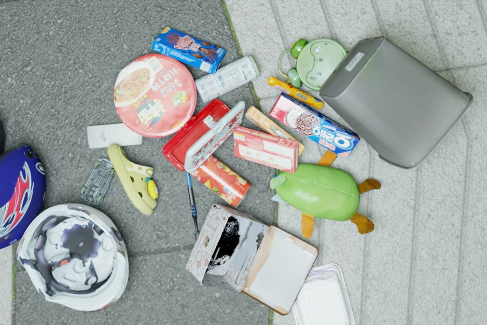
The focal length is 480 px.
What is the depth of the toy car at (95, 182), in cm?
116.2
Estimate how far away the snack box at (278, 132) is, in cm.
109.8
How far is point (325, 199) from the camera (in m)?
1.04
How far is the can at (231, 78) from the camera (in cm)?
110.8
